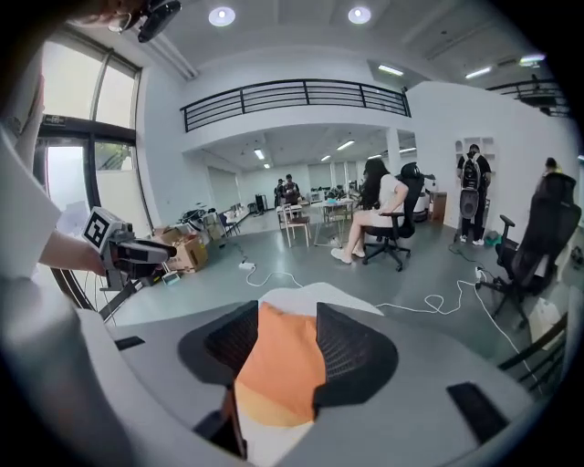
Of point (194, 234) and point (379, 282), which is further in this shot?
point (194, 234)

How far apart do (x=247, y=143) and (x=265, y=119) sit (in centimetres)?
147.1

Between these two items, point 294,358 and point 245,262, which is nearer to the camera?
point 294,358

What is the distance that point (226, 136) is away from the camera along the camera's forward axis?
261.3cm

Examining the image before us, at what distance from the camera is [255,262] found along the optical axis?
2057mm

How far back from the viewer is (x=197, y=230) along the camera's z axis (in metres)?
2.12

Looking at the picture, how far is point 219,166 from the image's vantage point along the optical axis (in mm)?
4818

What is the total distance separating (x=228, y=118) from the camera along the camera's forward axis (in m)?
2.49

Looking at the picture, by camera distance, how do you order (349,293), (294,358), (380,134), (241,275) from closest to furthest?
(294,358)
(349,293)
(241,275)
(380,134)

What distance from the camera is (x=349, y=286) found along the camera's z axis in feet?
4.12

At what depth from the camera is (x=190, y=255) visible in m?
1.84

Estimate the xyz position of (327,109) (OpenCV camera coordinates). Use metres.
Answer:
(0.922, -2.952, 2.497)

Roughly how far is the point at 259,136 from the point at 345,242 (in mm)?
3500

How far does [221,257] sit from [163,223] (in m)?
1.32

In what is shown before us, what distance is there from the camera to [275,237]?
9.893ft

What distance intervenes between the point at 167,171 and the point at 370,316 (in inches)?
142.29

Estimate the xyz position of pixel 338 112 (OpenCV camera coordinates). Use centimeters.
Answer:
(121.6, -292.8, 251.5)

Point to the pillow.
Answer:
(278, 365)
